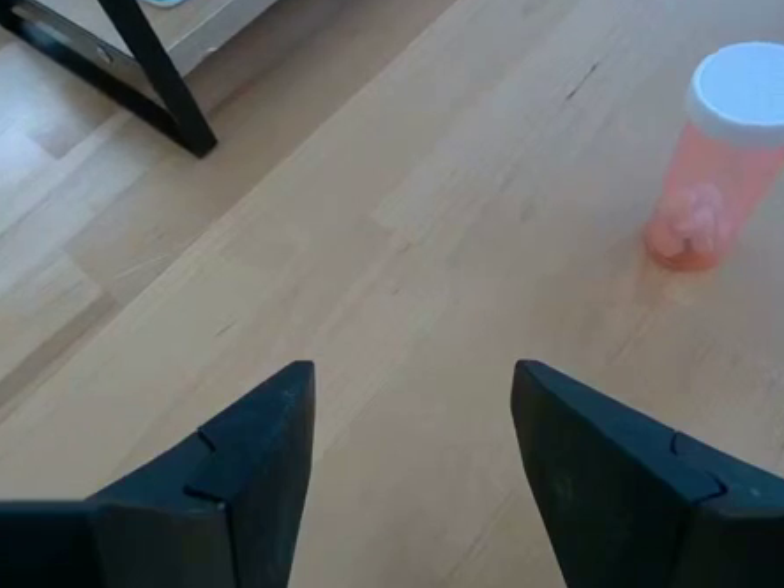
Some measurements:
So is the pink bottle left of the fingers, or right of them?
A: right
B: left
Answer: A
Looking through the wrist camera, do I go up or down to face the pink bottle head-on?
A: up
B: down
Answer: A
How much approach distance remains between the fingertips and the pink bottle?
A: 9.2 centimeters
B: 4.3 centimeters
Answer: B
